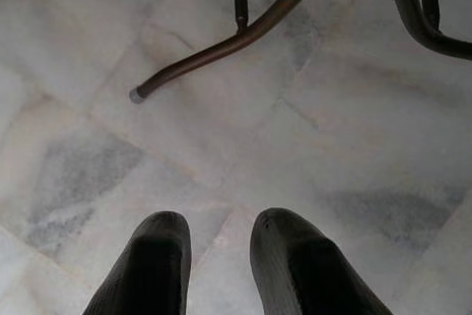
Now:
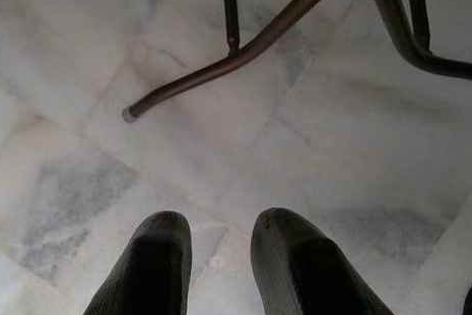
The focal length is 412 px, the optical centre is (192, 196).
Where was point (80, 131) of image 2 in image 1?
[87, 111]
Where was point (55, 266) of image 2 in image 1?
[59, 244]
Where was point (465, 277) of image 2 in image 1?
[470, 261]
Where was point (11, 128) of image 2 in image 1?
[19, 107]
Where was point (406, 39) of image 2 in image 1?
[416, 17]
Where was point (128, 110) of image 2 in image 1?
[136, 90]
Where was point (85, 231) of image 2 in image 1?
[90, 210]
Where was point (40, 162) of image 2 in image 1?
[46, 141]
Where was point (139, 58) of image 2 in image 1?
[147, 39]
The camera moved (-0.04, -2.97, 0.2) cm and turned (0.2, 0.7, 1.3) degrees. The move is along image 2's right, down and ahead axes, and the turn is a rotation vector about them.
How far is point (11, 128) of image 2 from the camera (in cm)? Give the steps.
In image 1: (19, 107)
Lens distortion: small
With the camera's turn undone = (19, 107) rotated by (-0.2, -0.7, -1.3) degrees = (11, 112)
Disparity in y = 112 - 128 = -16 px
Pixels from centre = 112 - 196 = -84 px
Depth = (focal length · move down - pixels from centre · move ahead) / disparity = (412 · (-2.97) - (-84) · 0.2) / (-16) = (-1223.64 - (-16.8)) / (-16) = -1206.84 / (-16) = 75.4 cm
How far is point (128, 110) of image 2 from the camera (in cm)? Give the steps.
In image 1: (136, 90)
Lens distortion: small
With the camera's turn undone = (136, 90) rotated by (-0.2, -0.7, -1.3) degrees = (129, 93)
Disparity in y = 93 - 110 = -17 px
Pixels from centre = 93 - 196 = -103 px
Depth = (focal length · move down - pixels from centre · move ahead) / disparity = (412 · (-2.97) - (-103) · 0.2) / (-17) = (-1223.64 - (-20.6)) / (-17) = -1203.04 / (-17) = 70.8 cm
